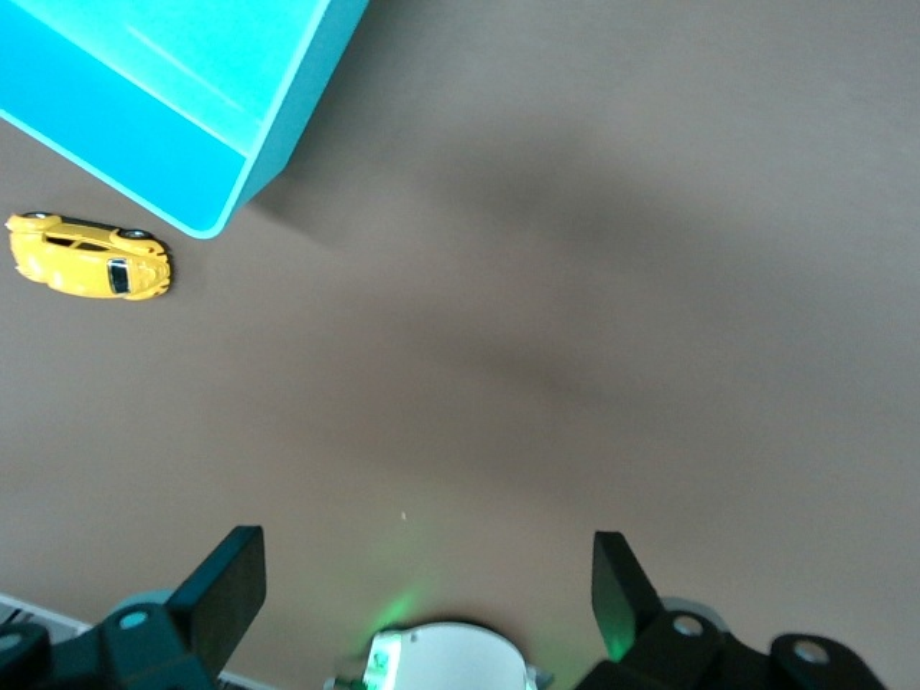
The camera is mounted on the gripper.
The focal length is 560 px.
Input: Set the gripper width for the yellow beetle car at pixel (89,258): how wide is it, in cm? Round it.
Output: 5
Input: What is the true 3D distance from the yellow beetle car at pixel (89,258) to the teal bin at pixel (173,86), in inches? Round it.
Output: 5
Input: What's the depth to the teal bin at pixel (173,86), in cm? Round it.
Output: 33
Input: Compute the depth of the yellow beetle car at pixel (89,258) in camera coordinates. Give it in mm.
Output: 363
